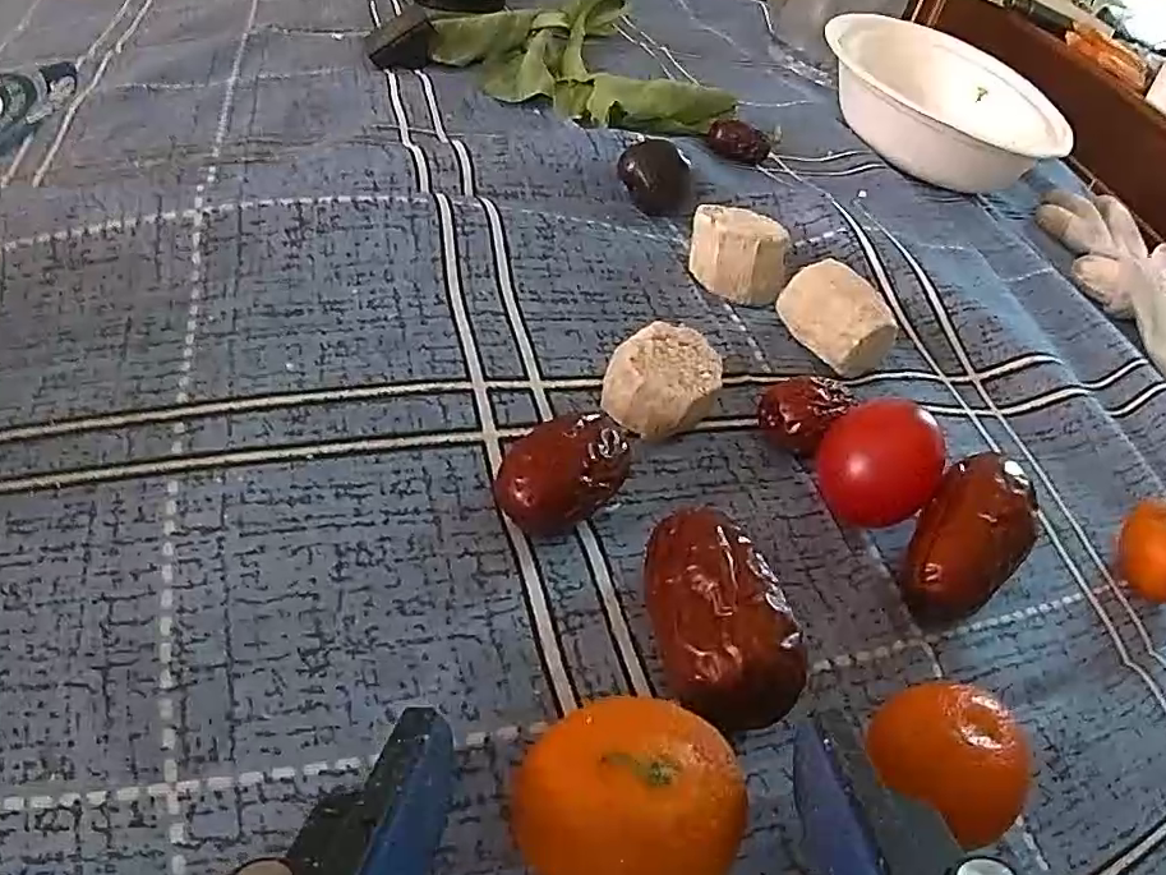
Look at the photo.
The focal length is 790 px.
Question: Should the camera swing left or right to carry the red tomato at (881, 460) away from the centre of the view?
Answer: left

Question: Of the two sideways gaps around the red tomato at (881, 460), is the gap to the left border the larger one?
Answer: yes

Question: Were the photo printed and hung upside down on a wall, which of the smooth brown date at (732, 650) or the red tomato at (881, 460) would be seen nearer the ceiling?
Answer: the smooth brown date

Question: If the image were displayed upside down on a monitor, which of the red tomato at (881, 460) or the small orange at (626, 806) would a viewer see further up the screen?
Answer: the small orange

